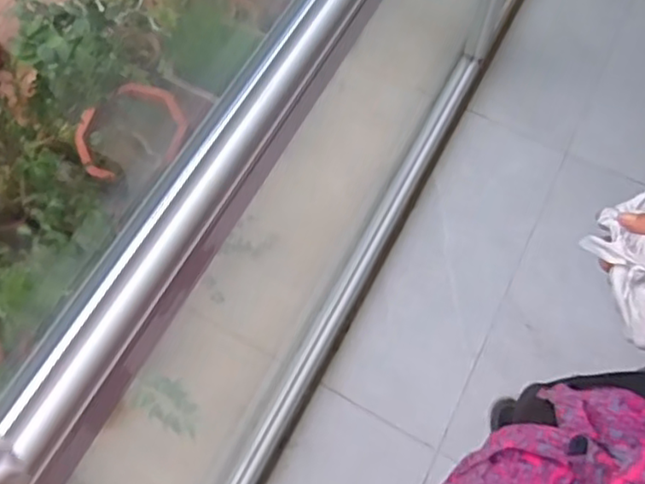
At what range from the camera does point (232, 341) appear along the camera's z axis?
1.550 metres

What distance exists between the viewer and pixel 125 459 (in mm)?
1505

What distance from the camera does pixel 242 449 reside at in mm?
1472

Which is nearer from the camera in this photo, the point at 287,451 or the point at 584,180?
the point at 287,451

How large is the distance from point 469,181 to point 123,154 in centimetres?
98.4

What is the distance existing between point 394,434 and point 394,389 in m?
0.097

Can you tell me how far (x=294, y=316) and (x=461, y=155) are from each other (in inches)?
23.63

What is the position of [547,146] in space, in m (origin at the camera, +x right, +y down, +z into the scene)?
(0.599, -0.262, 1.712)

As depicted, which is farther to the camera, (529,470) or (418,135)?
(418,135)

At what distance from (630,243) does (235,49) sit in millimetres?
1293

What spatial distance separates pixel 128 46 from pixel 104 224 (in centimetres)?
97.1

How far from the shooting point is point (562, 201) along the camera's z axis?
65.83 inches

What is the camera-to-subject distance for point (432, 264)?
64.20 inches

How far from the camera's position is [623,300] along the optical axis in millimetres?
569

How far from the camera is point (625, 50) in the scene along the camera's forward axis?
1834 mm

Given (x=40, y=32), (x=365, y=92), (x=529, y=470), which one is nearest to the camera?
(x=529, y=470)

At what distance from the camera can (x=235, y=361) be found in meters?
1.562

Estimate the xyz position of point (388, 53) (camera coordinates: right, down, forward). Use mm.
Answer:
(182, -526, 1734)

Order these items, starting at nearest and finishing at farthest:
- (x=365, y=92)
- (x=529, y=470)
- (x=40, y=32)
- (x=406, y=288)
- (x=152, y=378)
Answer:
(x=529, y=470) < (x=152, y=378) < (x=40, y=32) < (x=406, y=288) < (x=365, y=92)

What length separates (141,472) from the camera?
4.976 ft

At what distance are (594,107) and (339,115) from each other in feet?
2.297

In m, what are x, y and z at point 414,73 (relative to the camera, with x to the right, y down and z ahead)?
(0.253, -0.470, 1.743)

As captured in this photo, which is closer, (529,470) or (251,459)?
(529,470)
